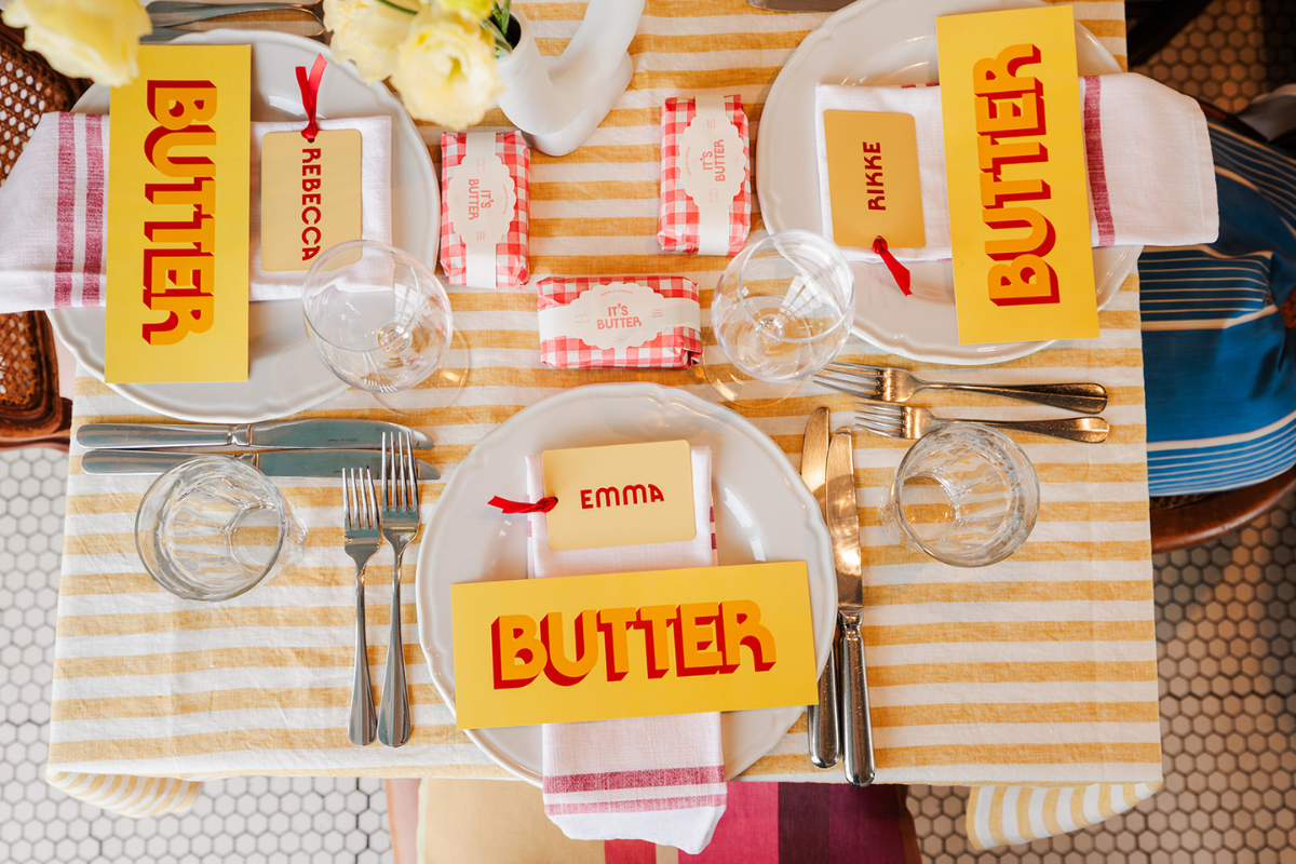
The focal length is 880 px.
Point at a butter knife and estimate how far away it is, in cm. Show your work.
Location: (848, 609)
Edge pixels: (837, 430), (858, 785)
Apparent span = √((858 - 837)² + (785 - 430)²) = 356 px
Physical span ≈ 22.4 cm
Distance = focal length · physical span / apparent span = 880 · 22.4 / 356 = 55.4 cm
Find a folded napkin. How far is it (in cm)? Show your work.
Location: (1119, 163)
Edge pixels: (819, 148), (1212, 171)
Apparent span = √((1212 - 819)² + (171 - 148)²) = 394 px
Physical span ≈ 25.2 cm
Distance = focal length · physical span / apparent span = 880 · 25.2 / 394 = 56.3 cm
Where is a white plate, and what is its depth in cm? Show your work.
Location: (618, 419)
Edge pixels: (420, 551), (817, 512)
Apparent span = √((817 - 420)² + (551 - 512)²) = 399 px
Physical span ≈ 24.6 cm
Distance = focal length · physical span / apparent span = 880 · 24.6 / 399 = 54.3 cm
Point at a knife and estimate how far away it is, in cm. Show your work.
Location: (829, 673)
Edge pixels: (817, 408), (827, 766)
Apparent span = √((827 - 817)² + (766 - 408)²) = 358 px
Physical span ≈ 22.5 cm
Distance = focal length · physical span / apparent span = 880 · 22.5 / 358 = 55.3 cm
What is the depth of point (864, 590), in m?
0.57
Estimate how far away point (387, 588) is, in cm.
56.2
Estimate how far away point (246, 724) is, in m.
0.56
